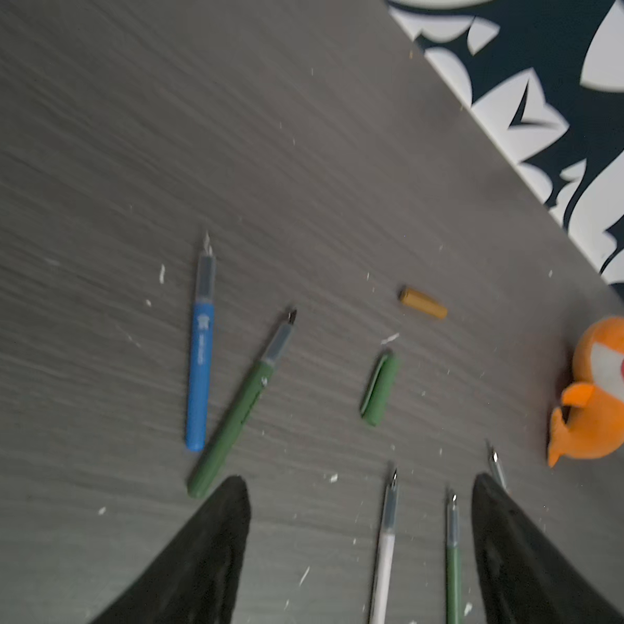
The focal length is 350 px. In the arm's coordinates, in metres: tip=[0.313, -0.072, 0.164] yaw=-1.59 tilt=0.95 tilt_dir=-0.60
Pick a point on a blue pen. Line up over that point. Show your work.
Blue pen: pixel (200, 367)
Spot straight below the gripper: (200, 450)
Gap right in the picture ≈ -0.006 m
Gap up in the picture ≈ 0.044 m
Picture right, in the arm's axes = (cos(yaw), sin(yaw)) = (cos(-1.59), sin(-1.59)) = (-0.019, -1.000)
Picture up, in the arm's axes = (-sin(yaw), cos(yaw)) = (1.000, -0.019)
Move = gap right × picture right + gap up × picture up = -0.006 × (-0.019, -1.000) + 0.044 × (1.000, -0.019) = (0.044, 0.005) m
Target = tip + move = (0.313, -0.072) + (0.044, 0.005) = (0.357, -0.067) m
Length of the move = √(0.044² + 0.005²) = 0.044 m
Lined up before the move (within 0.02 m)? 0.044 ≥ 0.02, so no
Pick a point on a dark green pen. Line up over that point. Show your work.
Dark green pen: pixel (240, 408)
Spot straight below the gripper: (200, 450)
Gap right in the picture ≈ 0.021 m
Gap up in the picture ≈ 0.022 m
Picture right, in the arm's axes = (cos(yaw), sin(yaw)) = (cos(-1.59), sin(-1.59)) = (-0.019, -1.000)
Picture up, in the arm's axes = (-sin(yaw), cos(yaw)) = (1.000, -0.019)
Move = gap right × picture right + gap up × picture up = 0.021 × (-0.019, -1.000) + 0.022 × (1.000, -0.019) = (0.022, -0.021) m
Target = tip + move = (0.313, -0.072) + (0.022, -0.021) = (0.335, -0.093) m
Length of the move = √(0.022² + (-0.021)²) = 0.030 m
Lined up before the move (within 0.02 m)? 0.030 ≥ 0.02, so no
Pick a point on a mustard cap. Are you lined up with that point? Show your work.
Mustard cap: pixel (423, 303)
Spot straight below the gripper: (200, 450)
Gap right in the picture ≈ 0.187 m
Gap up in the picture ≈ 0.112 m
Picture right, in the arm's axes = (cos(yaw), sin(yaw)) = (cos(-1.59), sin(-1.59)) = (-0.019, -1.000)
Picture up, in the arm's axes = (-sin(yaw), cos(yaw)) = (1.000, -0.019)
Move = gap right × picture right + gap up × picture up = 0.187 × (-0.019, -1.000) + 0.112 × (1.000, -0.019) = (0.108, -0.189) m
Target = tip + move = (0.313, -0.072) + (0.108, -0.189) = (0.421, -0.261) m
Length of the move = √(0.108² + (-0.189)²) = 0.218 m
Lined up (within 0.02 m)? 0.218 ≥ 0.02, so no
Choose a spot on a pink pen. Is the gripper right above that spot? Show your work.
Pink pen: pixel (382, 562)
Spot straight below the gripper: (200, 450)
Gap right in the picture ≈ 0.146 m
Gap up in the picture ≈ -0.085 m
Picture right, in the arm's axes = (cos(yaw), sin(yaw)) = (cos(-1.59), sin(-1.59)) = (-0.019, -1.000)
Picture up, in the arm's axes = (-sin(yaw), cos(yaw)) = (1.000, -0.019)
Move = gap right × picture right + gap up × picture up = 0.146 × (-0.019, -1.000) + (-0.085) × (1.000, -0.019) = (-0.088, -0.144) m
Target = tip + move = (0.313, -0.072) + (-0.088, -0.144) = (0.225, -0.216) m
Length of the move = √((-0.088)² + (-0.144)²) = 0.169 m
Lined up (within 0.02 m)? 0.169 ≥ 0.02, so no
